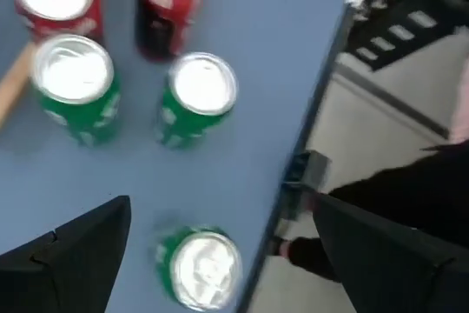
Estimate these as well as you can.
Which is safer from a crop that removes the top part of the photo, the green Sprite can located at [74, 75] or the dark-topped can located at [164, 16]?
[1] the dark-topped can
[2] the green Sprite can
2
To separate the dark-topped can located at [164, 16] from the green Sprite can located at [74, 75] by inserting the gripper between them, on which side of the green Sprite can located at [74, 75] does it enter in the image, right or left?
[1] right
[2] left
1
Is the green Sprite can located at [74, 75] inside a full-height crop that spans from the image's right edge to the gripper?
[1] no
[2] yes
1
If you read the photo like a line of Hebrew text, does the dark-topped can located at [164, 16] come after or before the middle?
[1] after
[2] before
1
